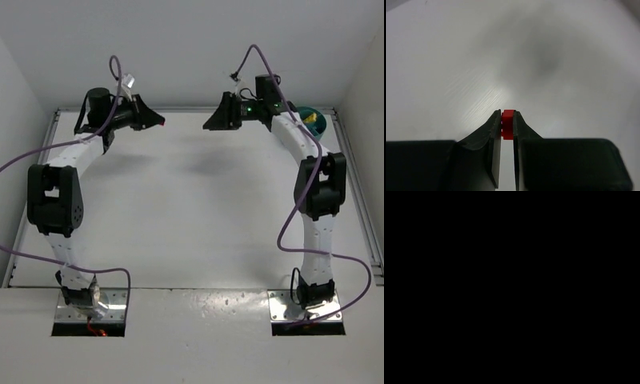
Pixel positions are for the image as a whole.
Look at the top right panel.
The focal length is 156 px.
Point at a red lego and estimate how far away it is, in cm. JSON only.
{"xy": [508, 126], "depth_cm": 13.1}
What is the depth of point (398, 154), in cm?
3.2
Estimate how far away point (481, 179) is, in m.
0.065
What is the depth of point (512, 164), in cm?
28.0
